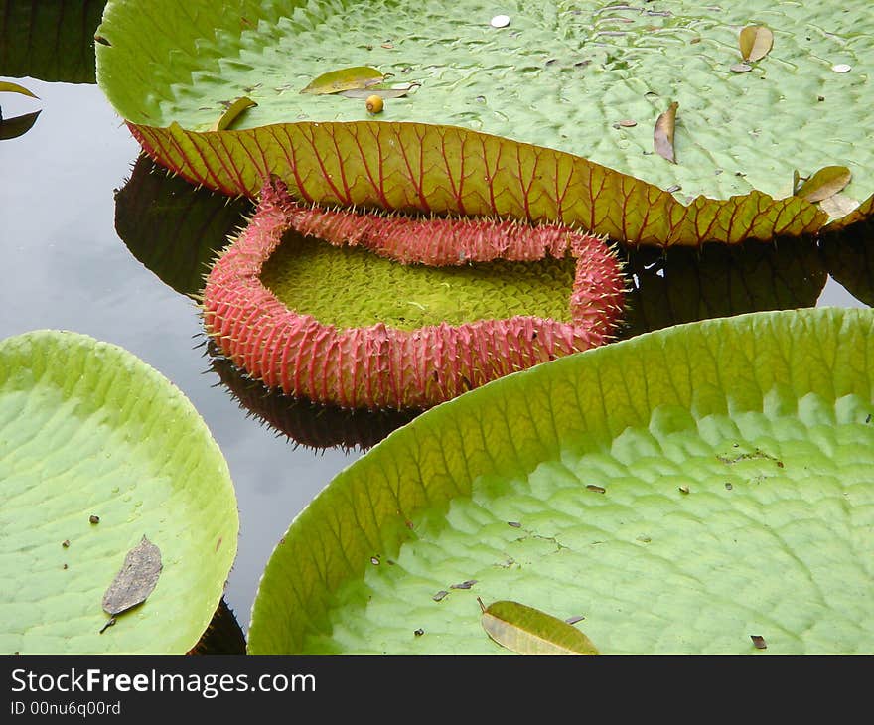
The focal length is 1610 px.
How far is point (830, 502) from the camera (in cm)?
140.1
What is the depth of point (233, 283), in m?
1.71
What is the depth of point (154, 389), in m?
1.53
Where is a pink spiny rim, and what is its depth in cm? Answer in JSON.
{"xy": [385, 347], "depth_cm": 162.4}
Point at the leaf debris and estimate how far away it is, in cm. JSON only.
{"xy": [532, 631], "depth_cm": 132.9}
